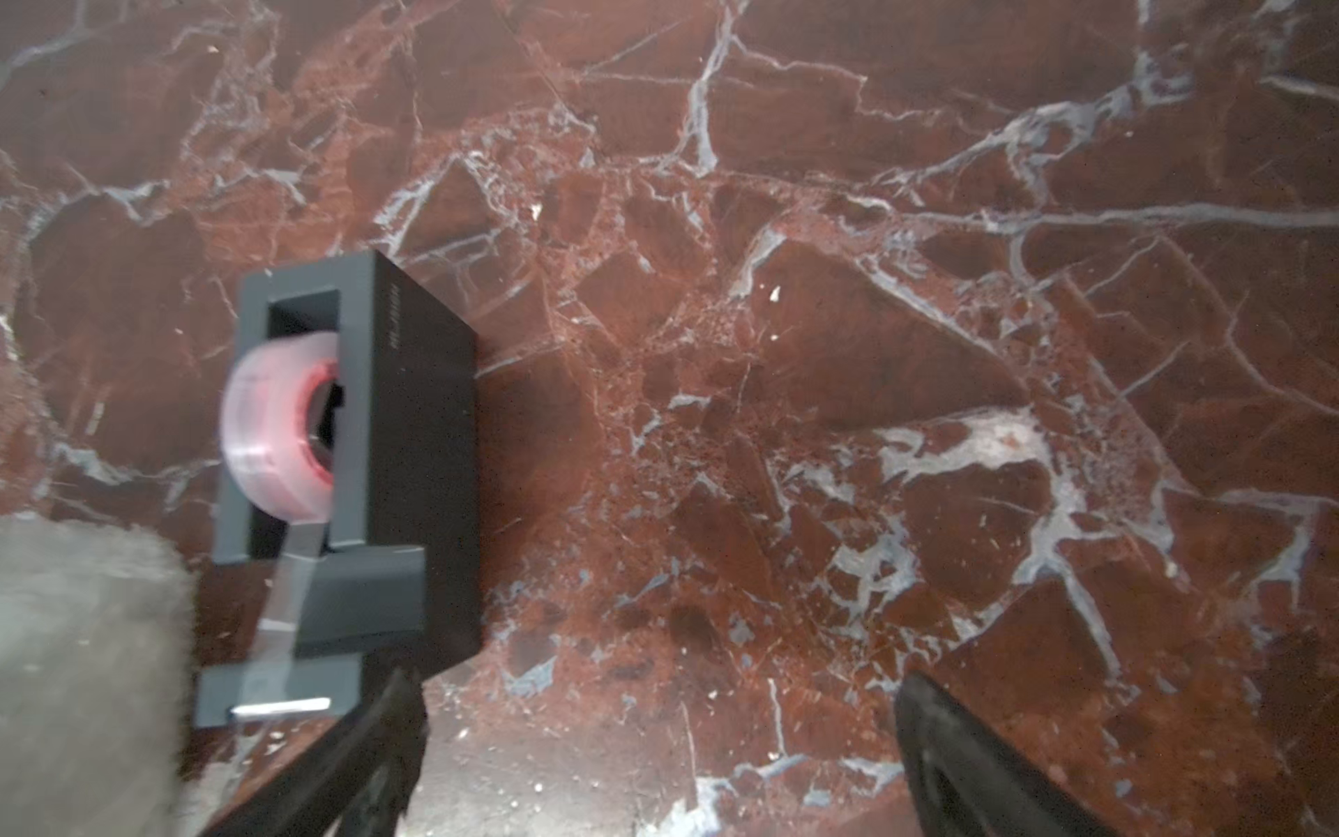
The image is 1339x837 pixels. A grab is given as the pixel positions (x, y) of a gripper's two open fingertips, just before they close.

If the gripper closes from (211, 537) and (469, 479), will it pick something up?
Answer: Yes

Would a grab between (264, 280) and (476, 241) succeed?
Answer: No

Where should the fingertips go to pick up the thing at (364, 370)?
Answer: [[205, 476], [483, 423]]

